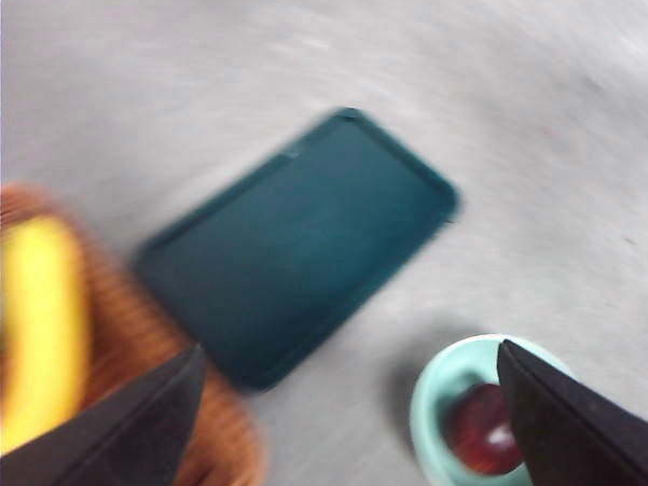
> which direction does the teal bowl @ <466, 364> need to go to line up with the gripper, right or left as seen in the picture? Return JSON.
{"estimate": "left"}
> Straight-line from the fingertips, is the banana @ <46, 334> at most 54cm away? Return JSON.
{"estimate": true}
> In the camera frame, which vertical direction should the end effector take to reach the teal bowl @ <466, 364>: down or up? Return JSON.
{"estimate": "down"}
